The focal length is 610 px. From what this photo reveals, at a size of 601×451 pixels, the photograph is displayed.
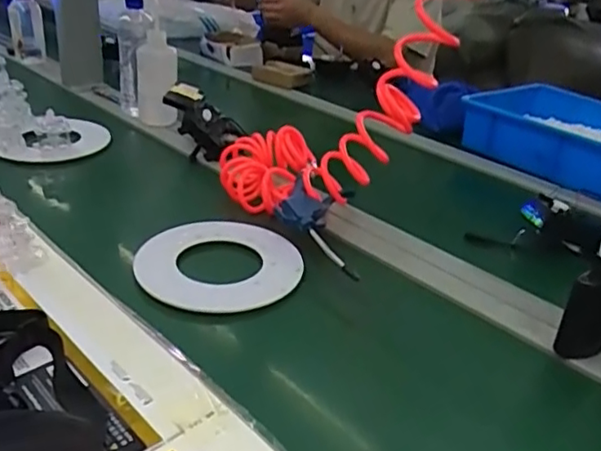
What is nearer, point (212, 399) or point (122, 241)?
point (212, 399)

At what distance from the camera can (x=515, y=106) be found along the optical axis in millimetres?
1130

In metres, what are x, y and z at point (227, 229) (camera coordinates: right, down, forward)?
(-0.092, 0.005, 0.766)

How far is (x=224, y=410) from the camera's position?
507 millimetres

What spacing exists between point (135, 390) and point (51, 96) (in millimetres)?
1176

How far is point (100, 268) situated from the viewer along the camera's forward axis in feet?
3.454

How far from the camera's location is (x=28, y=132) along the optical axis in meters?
1.004

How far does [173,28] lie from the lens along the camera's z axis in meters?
1.708

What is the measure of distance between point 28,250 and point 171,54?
1.748ft

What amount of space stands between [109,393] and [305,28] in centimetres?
131.1

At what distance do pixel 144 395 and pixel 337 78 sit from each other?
1.109 m

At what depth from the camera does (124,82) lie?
44.08 inches

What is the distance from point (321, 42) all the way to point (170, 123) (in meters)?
0.710

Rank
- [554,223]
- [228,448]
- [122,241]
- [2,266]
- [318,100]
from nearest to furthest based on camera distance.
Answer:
[228,448] → [2,266] → [554,223] → [122,241] → [318,100]

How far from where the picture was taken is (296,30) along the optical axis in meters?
1.617

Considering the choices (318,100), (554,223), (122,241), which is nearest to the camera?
(554,223)

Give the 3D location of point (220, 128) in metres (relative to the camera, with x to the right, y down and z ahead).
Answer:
(-0.131, -0.157, 0.985)

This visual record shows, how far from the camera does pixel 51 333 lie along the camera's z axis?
1.833 ft

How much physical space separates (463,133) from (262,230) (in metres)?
0.535

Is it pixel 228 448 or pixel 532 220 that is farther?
pixel 532 220

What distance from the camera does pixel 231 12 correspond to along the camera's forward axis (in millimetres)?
1859

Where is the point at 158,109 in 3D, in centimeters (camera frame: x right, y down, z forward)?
(-24.8, -20.4, 106.0)

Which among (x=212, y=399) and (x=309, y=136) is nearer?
(x=212, y=399)
